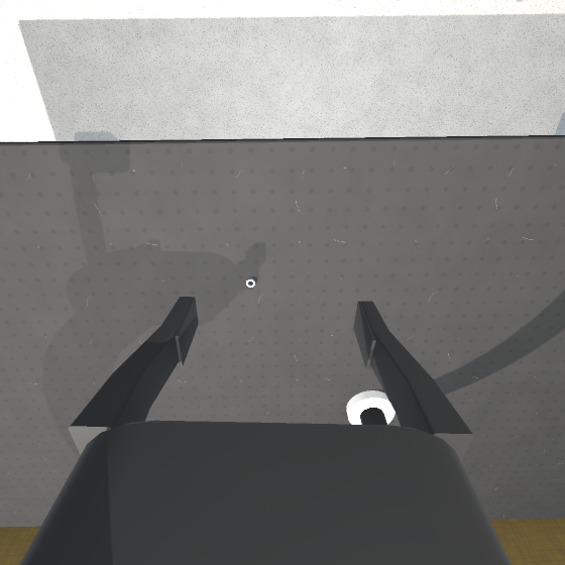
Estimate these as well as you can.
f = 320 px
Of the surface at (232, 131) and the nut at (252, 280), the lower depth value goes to the nut at (252, 280).
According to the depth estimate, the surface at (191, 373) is 23.0 inches from the camera.
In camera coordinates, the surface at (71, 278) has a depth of 19.3 inches.
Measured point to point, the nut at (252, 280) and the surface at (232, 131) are 25.1 inches apart.
